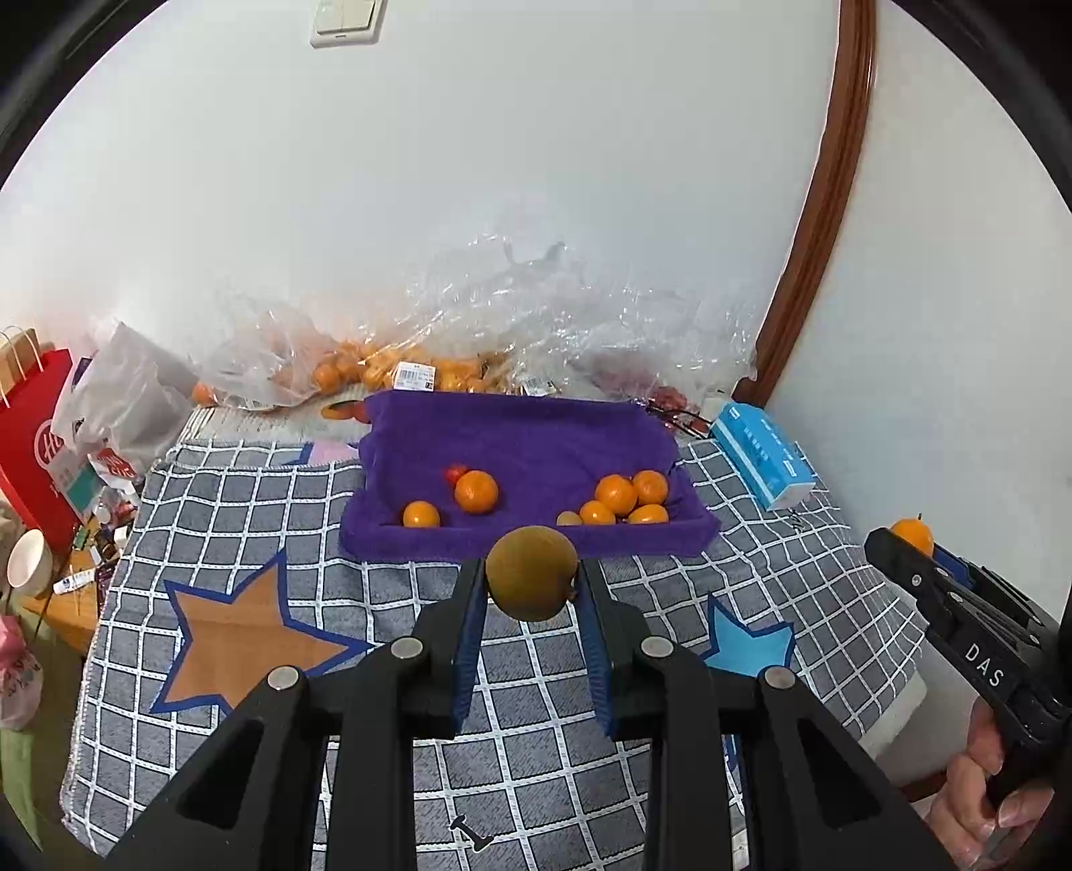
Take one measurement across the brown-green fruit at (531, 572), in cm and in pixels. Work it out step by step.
True size ≈ 2.8 cm
Edges: (531, 526), (531, 622)
Size in the image = 622 − 526 = 96 px
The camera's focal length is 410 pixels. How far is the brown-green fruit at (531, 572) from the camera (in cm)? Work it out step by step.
Depth = focal length × true size ÷ size in the image = 410 × 2.8 ÷ 96 = 12.0 cm
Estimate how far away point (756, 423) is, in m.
0.514
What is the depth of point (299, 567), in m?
0.308
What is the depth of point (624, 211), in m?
0.509
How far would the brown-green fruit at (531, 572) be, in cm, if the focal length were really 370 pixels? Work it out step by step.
Depth = focal length × true size ÷ size in the image = 370 × 2.8 ÷ 96 = 10.8 cm
